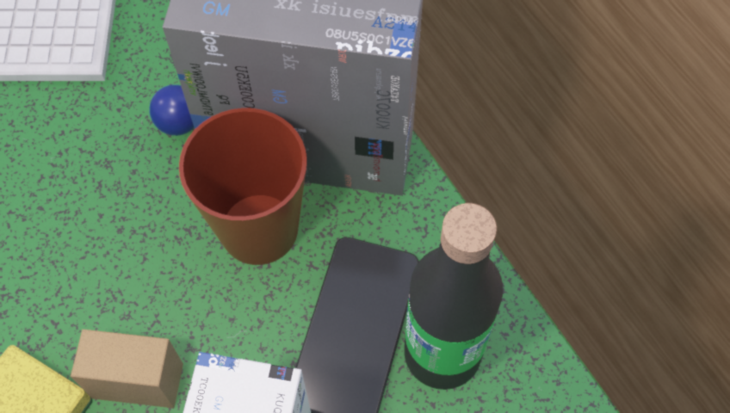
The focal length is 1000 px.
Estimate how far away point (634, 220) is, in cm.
128.5
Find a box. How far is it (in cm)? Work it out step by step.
Position in the image: (127, 368)
Edge pixels: (74, 362), (180, 374)
Apparent span = sqrt((180 - 74)^2 + (374 - 362)^2) = 107 px
Physical span ≈ 8.0 cm
Distance = focal length * physical span / apparent span = 1000 * 8.0 / 107 = 74.8 cm
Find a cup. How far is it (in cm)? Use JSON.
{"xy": [247, 181], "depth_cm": 80.3}
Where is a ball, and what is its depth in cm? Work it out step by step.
Position in the image: (170, 111)
Edge pixels: (161, 88), (176, 135)
Apparent span = sqrt((176 - 161)^2 + (135 - 88)^2) = 49 px
Physical span ≈ 4.0 cm
Distance = focal length * physical span / apparent span = 1000 * 4.0 / 49 = 81.6 cm
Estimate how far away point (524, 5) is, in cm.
126.3
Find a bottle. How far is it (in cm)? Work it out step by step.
Position in the image: (454, 301)
Edge pixels: (410, 290), (500, 303)
Apparent span = sqrt((500 - 410)^2 + (303 - 290)^2) = 91 px
Physical span ≈ 5.8 cm
Distance = focal length * physical span / apparent span = 1000 * 5.8 / 91 = 63.7 cm
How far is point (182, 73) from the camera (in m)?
0.705
